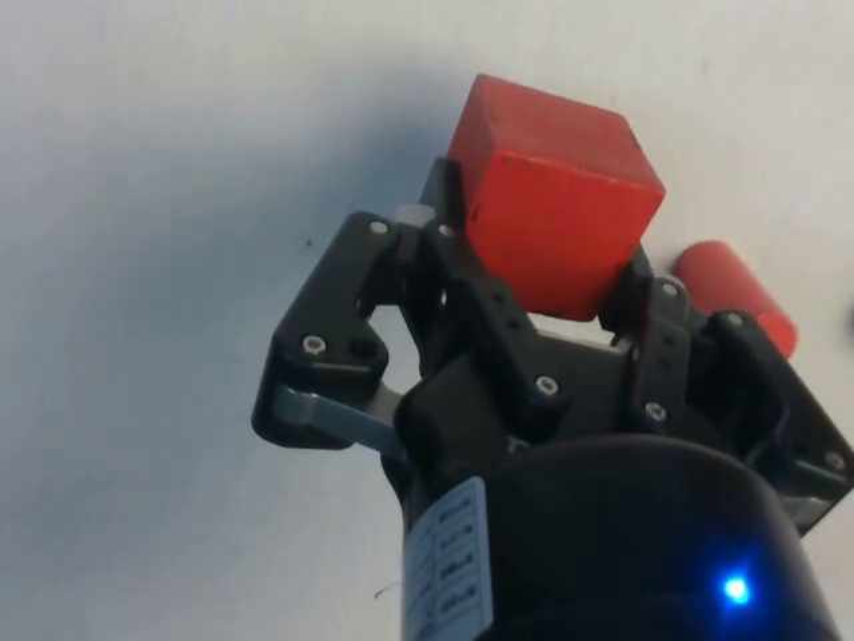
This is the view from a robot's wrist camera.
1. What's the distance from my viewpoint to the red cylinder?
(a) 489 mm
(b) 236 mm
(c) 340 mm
c
